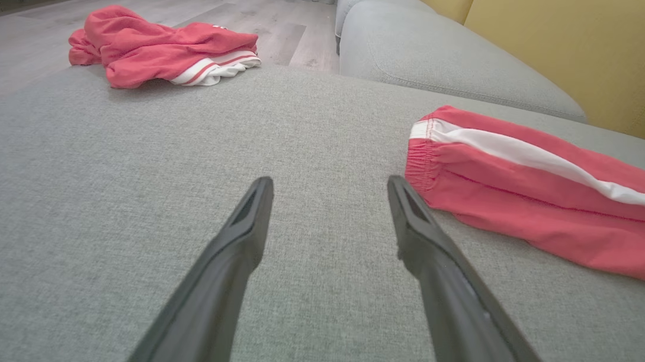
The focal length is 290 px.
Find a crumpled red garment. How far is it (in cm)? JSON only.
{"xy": [163, 48], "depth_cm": 30.5}
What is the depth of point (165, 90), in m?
0.300
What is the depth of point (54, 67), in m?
1.046
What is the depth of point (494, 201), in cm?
21.4
